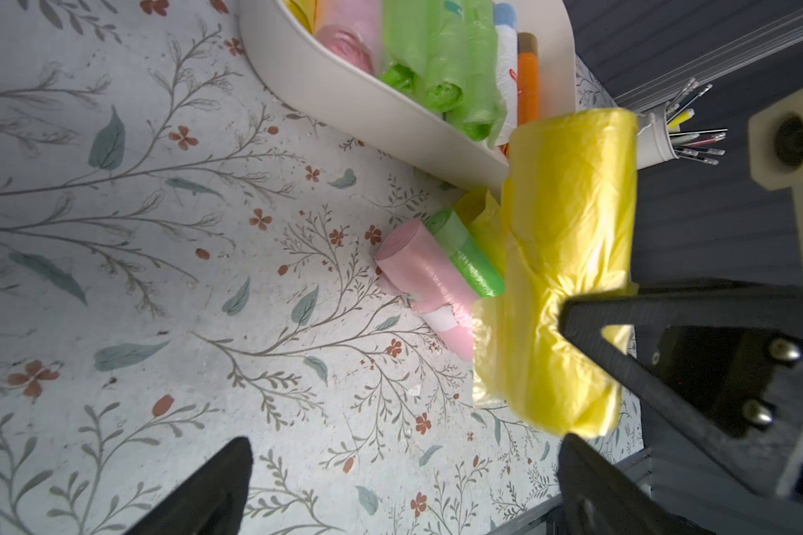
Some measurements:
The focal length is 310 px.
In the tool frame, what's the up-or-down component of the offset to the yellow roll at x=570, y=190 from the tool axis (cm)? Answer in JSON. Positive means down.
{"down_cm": -6.1}

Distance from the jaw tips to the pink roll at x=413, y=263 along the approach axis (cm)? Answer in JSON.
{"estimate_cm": 15.6}

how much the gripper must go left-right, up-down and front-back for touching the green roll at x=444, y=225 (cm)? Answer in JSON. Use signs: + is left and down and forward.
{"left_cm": -3.8, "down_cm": -0.1, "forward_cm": 20.4}

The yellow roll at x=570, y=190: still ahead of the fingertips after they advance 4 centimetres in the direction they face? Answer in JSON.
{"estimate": true}

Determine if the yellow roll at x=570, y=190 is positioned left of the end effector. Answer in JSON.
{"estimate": false}

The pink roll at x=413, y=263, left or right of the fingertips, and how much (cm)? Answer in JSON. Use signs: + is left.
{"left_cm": -0.9}

